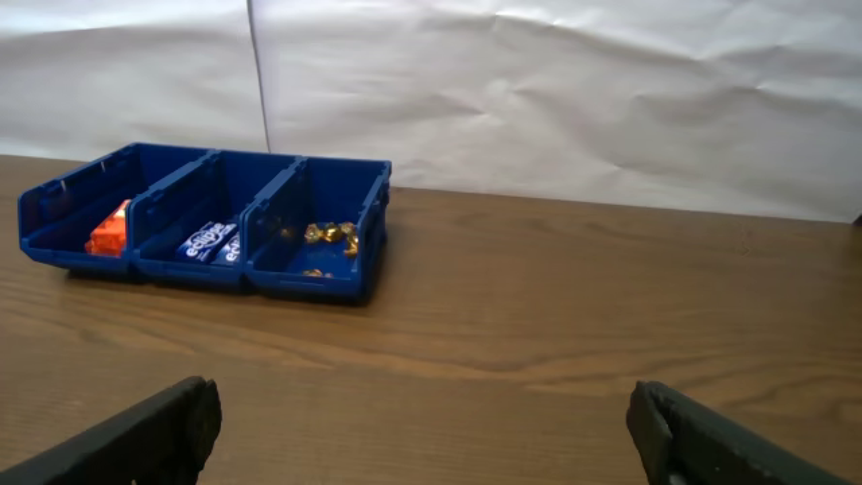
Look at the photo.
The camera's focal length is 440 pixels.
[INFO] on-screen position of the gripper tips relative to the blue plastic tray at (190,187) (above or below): Below.
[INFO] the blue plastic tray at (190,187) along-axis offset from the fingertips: 331 mm.
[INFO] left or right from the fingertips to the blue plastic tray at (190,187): Left.
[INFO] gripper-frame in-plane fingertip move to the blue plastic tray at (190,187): Left: 241 mm, down: 80 mm.
